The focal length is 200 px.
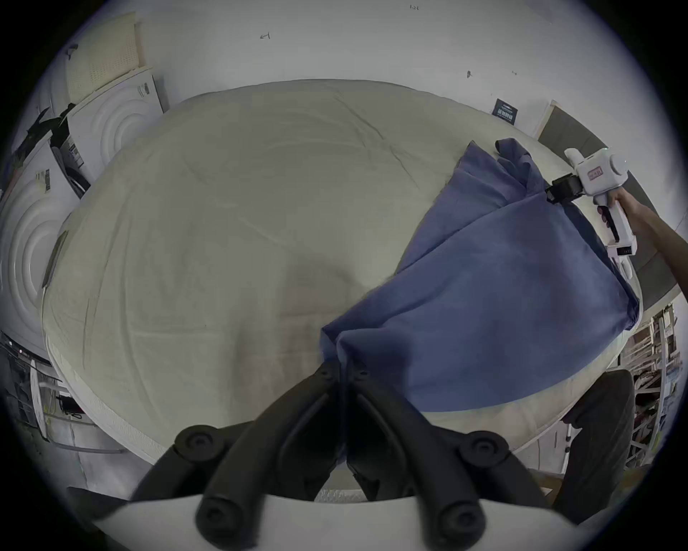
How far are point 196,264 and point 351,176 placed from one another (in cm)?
16.9

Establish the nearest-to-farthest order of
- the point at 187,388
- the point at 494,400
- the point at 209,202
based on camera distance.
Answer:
the point at 187,388 → the point at 494,400 → the point at 209,202

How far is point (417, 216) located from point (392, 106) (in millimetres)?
402

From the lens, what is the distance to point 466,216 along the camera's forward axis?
0.595 feet

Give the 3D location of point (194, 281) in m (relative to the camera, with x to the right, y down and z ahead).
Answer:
(-0.120, 0.004, 0.135)

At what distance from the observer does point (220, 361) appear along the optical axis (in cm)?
11.1

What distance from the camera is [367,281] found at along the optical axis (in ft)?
0.468

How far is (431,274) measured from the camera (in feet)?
0.487

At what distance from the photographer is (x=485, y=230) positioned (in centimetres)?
17.2

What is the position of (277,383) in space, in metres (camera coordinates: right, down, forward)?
(-0.041, 0.066, 0.110)

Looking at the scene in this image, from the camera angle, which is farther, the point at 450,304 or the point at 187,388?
the point at 450,304

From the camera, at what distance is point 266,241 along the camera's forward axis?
15.4 cm

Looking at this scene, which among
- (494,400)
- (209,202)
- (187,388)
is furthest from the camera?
(209,202)

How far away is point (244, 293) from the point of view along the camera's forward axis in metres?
0.133

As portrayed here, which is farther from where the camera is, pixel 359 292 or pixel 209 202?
pixel 209 202

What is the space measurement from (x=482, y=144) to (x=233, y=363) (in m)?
0.540

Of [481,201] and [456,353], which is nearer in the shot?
[456,353]

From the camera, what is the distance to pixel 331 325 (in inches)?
5.10

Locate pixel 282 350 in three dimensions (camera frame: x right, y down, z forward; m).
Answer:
(-0.039, 0.047, 0.119)

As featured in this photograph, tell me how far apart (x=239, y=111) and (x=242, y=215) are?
391 millimetres

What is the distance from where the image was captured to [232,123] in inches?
10.99

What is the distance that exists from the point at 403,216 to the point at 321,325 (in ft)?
0.387

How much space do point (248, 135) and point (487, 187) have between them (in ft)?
1.153
